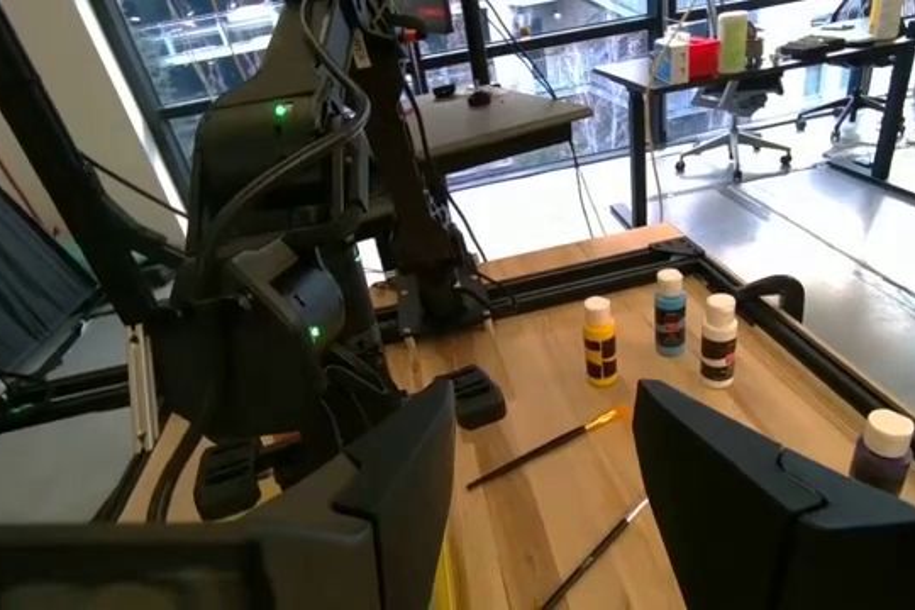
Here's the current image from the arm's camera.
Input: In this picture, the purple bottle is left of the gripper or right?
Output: right
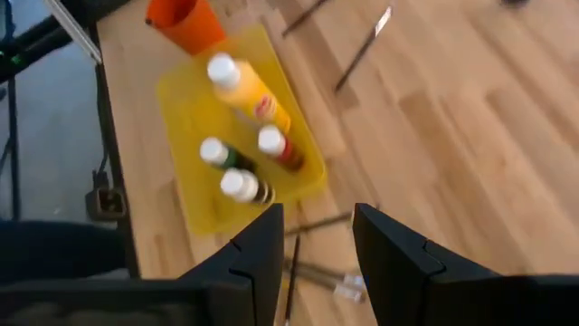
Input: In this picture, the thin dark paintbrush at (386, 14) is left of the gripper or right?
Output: right
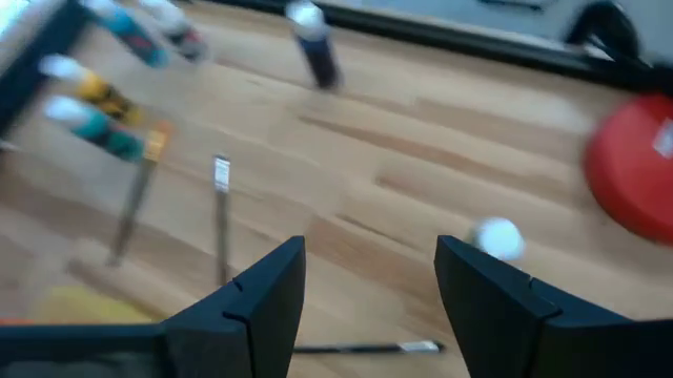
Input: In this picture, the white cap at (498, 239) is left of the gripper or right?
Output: right
